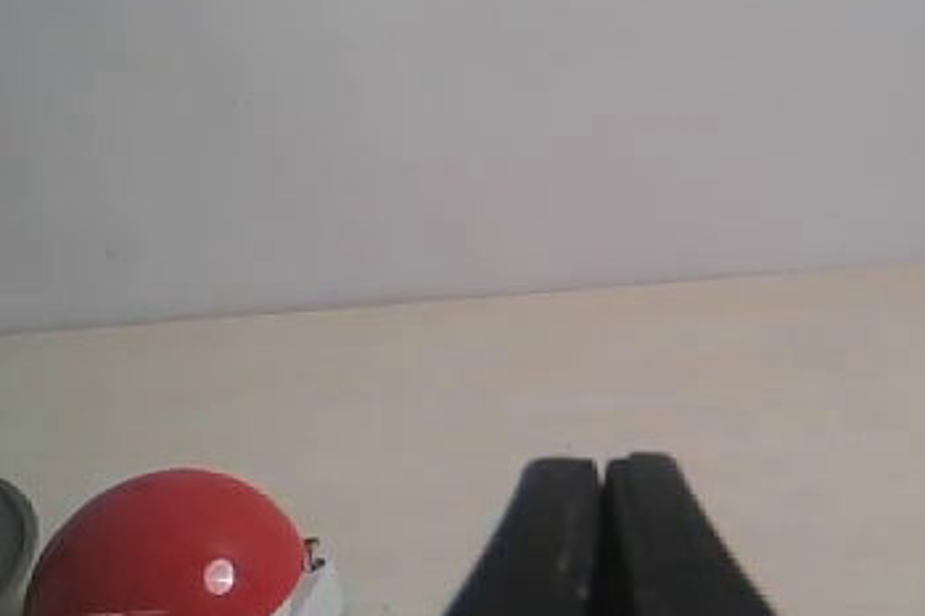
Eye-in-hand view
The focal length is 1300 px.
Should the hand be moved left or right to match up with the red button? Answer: left
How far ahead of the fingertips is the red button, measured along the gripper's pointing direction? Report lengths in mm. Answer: 246
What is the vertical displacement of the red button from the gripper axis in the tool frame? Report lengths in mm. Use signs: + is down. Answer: 181
